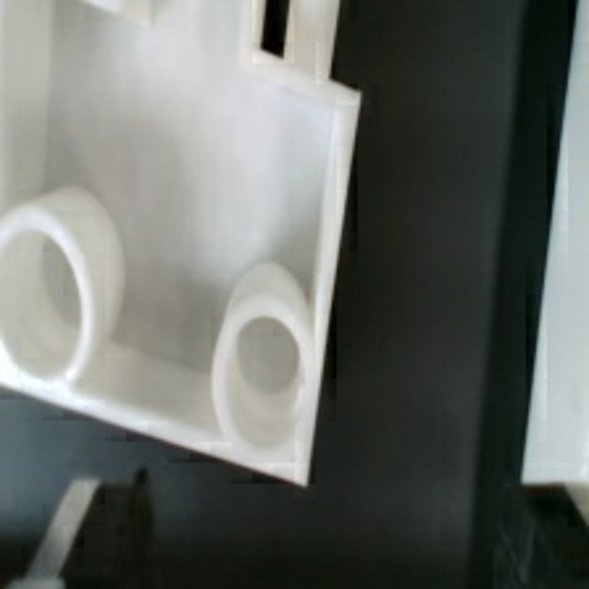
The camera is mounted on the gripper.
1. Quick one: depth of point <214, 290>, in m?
I'd estimate 0.153 m.
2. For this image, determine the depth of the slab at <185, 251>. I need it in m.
0.151 m, roughly.
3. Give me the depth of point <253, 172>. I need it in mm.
Estimated at 147 mm.
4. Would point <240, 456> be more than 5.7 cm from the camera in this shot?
yes
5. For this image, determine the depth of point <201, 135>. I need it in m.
It's 0.145 m away.
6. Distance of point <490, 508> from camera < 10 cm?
no
